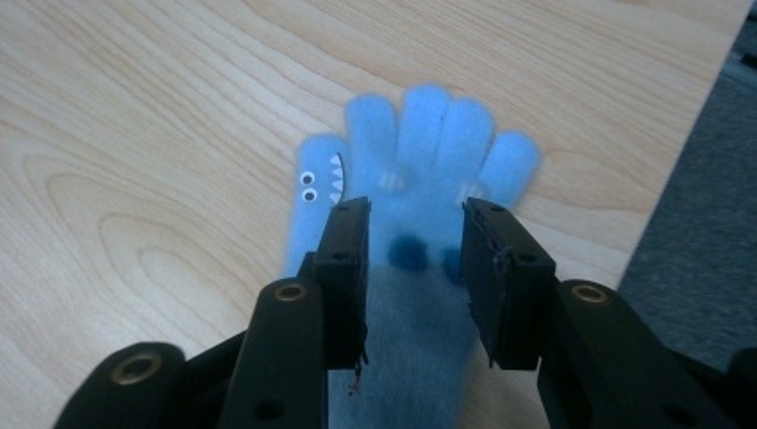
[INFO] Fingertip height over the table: 2.9 cm.
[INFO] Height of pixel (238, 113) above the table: 0.0 cm.
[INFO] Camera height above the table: 13.6 cm.
